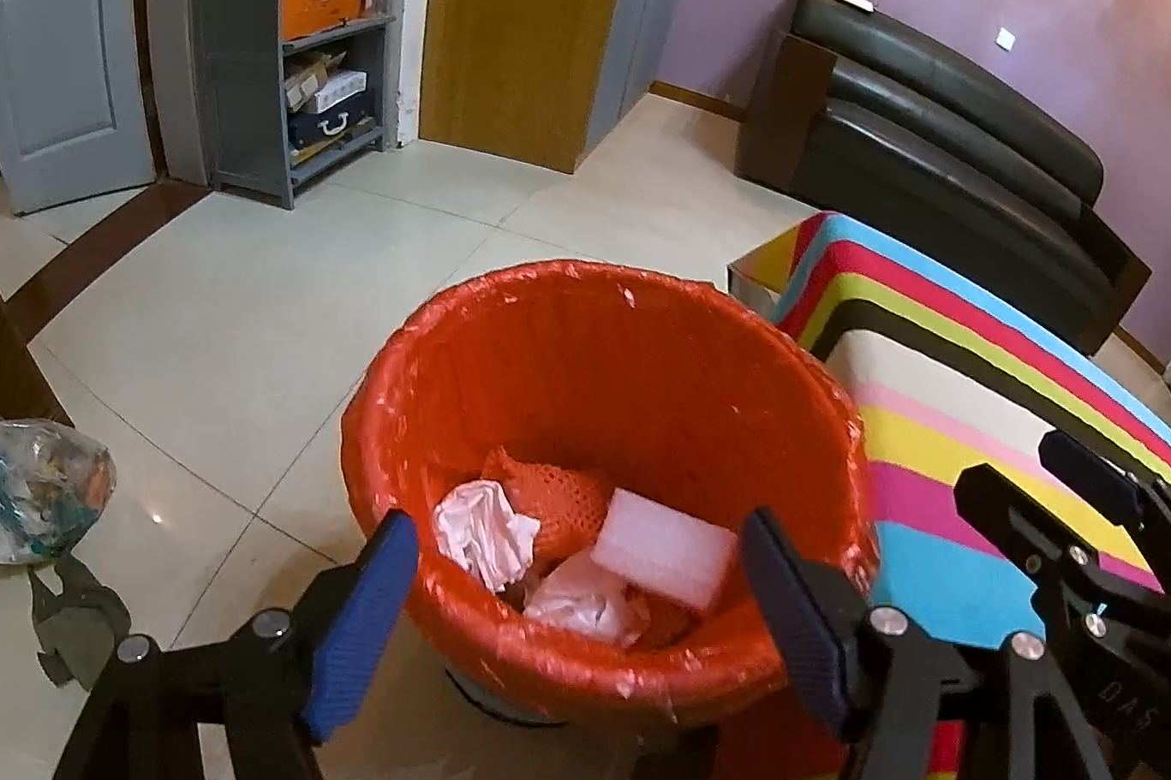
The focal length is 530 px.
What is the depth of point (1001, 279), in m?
1.51
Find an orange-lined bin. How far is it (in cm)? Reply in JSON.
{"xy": [647, 378], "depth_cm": 37.5}
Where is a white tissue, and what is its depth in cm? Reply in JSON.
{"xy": [480, 532], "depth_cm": 35.1}
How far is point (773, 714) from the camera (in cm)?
22.9
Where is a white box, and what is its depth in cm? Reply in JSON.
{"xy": [342, 84], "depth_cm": 110.7}
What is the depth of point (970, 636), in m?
0.20
